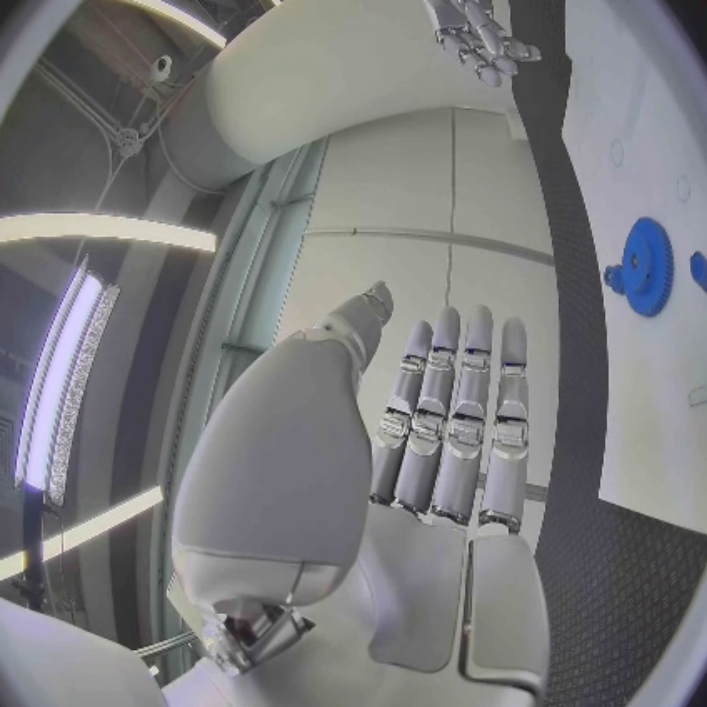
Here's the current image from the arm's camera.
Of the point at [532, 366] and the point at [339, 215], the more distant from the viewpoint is the point at [339, 215].
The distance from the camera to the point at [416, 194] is 113.2 cm.
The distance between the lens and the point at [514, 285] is 91.3 cm.
